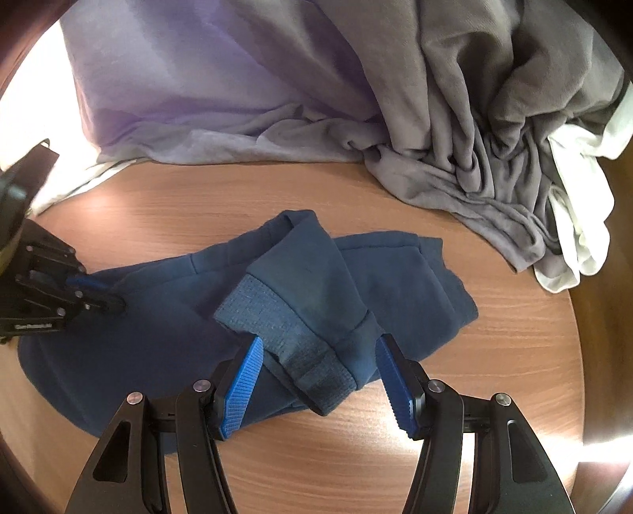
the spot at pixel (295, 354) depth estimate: 128 mm
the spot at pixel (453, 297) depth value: 170 mm
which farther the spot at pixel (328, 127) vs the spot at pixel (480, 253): The spot at pixel (328, 127)
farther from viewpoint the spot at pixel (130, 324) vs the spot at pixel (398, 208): The spot at pixel (398, 208)
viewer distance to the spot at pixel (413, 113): 167 mm
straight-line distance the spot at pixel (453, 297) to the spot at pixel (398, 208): 115 mm
